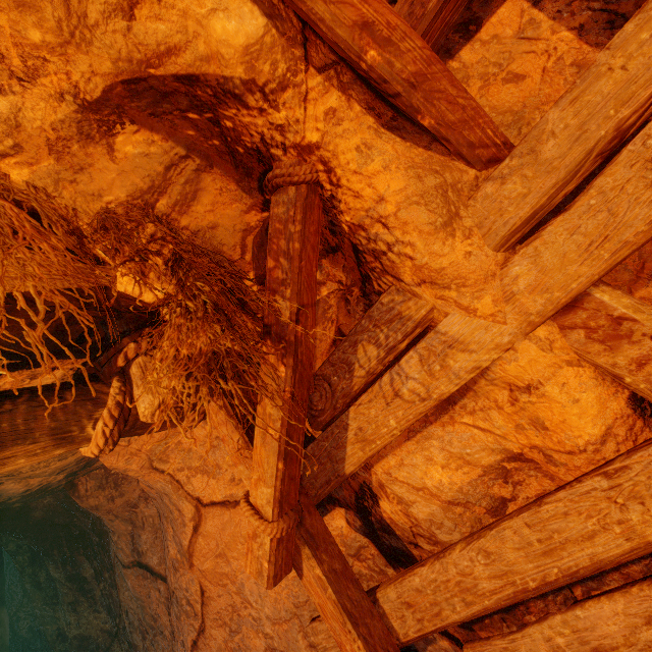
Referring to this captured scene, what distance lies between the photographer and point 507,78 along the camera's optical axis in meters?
1.32

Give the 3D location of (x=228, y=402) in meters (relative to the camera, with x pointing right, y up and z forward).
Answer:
(-0.56, -0.44, 1.87)

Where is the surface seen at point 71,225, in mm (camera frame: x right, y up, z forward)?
(-966, 381, 1239)

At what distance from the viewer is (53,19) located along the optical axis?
1047mm

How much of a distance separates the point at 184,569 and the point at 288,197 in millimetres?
3183

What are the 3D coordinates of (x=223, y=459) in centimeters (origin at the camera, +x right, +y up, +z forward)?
(-82, -107, 261)

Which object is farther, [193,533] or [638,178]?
[193,533]

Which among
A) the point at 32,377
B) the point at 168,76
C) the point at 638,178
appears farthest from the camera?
the point at 32,377

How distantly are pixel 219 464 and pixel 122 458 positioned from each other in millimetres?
883

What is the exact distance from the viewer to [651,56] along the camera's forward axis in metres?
0.97

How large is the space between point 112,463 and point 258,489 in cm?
201

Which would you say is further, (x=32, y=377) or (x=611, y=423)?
(x=32, y=377)

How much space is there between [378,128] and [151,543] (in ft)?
13.9

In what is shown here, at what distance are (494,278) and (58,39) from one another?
1721mm

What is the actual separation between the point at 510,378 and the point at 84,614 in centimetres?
639

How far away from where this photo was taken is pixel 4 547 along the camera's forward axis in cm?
489

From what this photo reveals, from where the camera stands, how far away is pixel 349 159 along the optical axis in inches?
49.6

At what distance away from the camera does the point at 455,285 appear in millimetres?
1254

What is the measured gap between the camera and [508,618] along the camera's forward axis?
1465 millimetres

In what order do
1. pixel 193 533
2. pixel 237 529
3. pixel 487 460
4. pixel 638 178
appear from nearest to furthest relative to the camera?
pixel 638 178 < pixel 487 460 < pixel 237 529 < pixel 193 533

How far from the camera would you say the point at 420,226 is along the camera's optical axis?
1236 mm

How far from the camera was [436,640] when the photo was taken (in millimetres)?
1806

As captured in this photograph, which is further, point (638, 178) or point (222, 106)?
point (222, 106)
